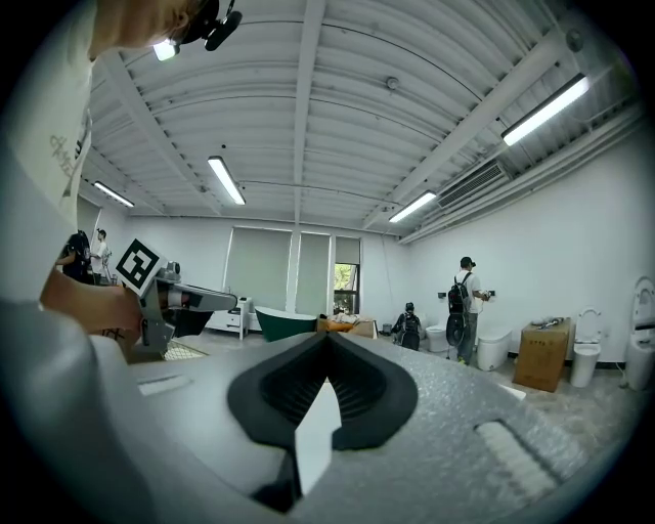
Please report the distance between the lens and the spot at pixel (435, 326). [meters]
2.492 m.
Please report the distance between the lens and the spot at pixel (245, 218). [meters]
3.327 m.
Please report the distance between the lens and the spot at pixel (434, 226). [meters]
2.816 m.
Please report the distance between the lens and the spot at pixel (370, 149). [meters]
1.668 m.
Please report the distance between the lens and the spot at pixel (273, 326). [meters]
2.614 m.
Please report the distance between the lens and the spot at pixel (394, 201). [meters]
2.444 m.
